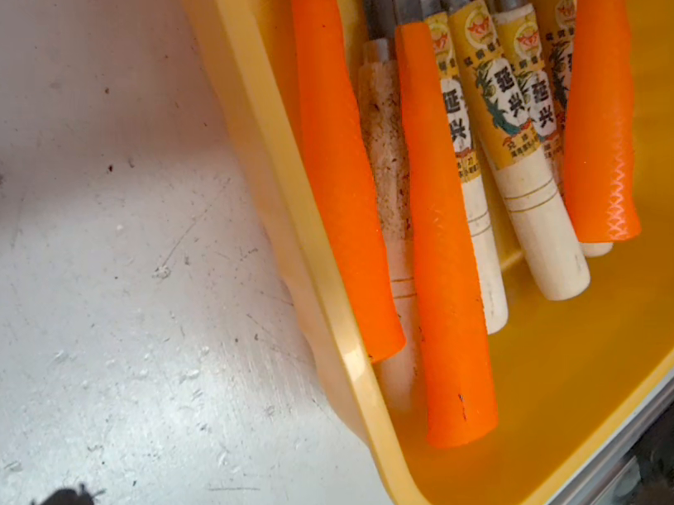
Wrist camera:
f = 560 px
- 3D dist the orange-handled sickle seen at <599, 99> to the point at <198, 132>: 16.7 centimeters
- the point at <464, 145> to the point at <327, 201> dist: 6.5 centimeters
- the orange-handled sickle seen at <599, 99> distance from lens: 23.0 centimeters
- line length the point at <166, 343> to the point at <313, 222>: 8.6 centimeters
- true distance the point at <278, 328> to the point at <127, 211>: 7.0 centimeters
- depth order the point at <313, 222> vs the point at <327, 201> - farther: the point at <327, 201>
